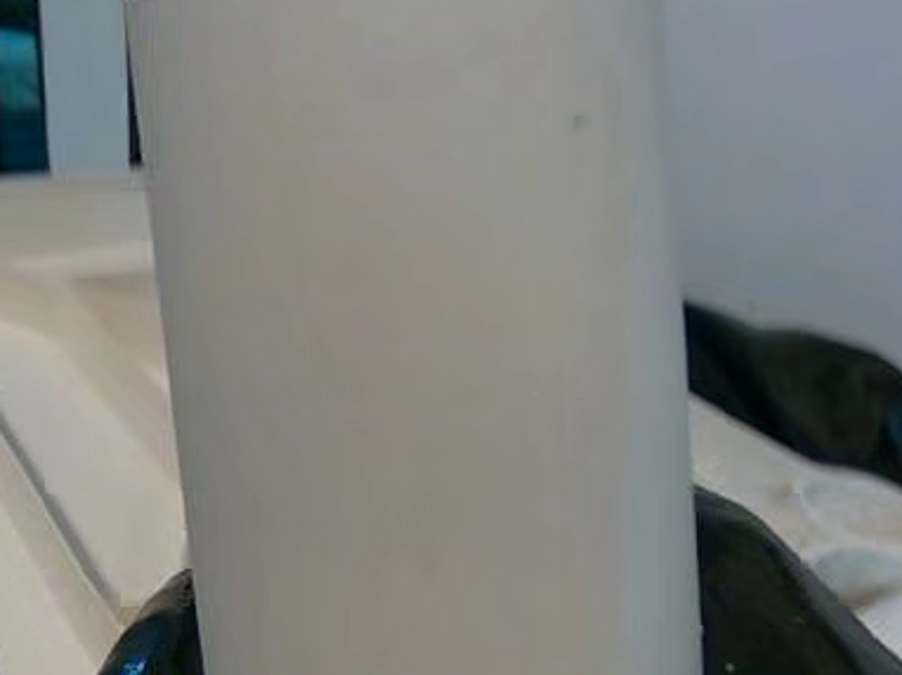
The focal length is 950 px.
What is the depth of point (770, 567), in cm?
6.9
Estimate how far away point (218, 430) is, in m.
0.061
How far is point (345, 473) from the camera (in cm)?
5.7
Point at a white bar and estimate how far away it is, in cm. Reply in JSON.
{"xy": [397, 83], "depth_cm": 5.6}
